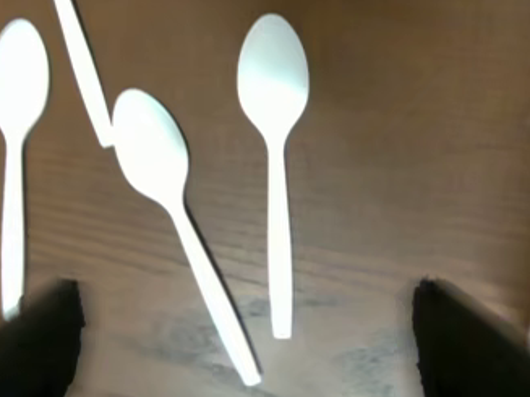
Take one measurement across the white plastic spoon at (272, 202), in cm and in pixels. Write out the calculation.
Actual span ≈ 16.1 cm
Opposite edges: (272, 15), (272, 320)
Apparent span = 320 − 15 = 305 px
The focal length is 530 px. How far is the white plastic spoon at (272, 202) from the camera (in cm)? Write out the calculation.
Depth = focal length × actual span ÷ apparent span = 530 × 16.1 ÷ 305 = 28.0 cm
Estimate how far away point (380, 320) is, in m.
0.270
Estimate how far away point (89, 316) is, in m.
0.289
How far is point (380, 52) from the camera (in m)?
0.273
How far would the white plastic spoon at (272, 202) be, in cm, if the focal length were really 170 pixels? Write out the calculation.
Depth = focal length × actual span ÷ apparent span = 170 × 16.1 ÷ 305 = 9.0 cm
